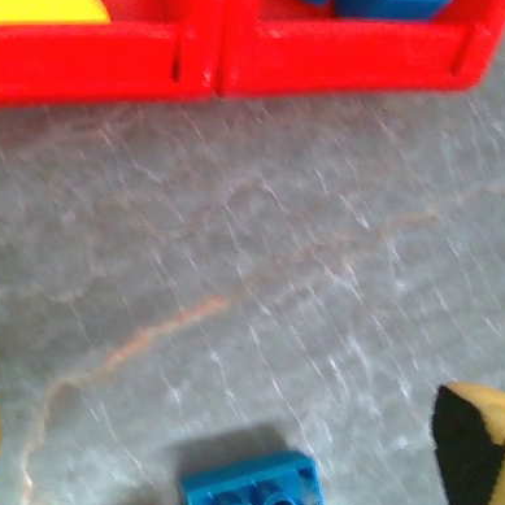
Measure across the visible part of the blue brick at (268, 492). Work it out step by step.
True size ≈ 5.1 cm
Edges: (182, 492), (321, 492)
Size in the image = 321 - 182 = 139 px
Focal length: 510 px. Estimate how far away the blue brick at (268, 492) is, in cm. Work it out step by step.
Distance = focal length · true size / size in the image = 510 · 5.1 / 139 = 18.7 cm
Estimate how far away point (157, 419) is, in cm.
19.7
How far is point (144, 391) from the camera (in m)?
0.198
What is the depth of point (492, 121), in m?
0.259
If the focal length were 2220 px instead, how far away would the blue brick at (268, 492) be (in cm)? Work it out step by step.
Distance = focal length · true size / size in the image = 2220 · 5.1 / 139 = 81.5 cm
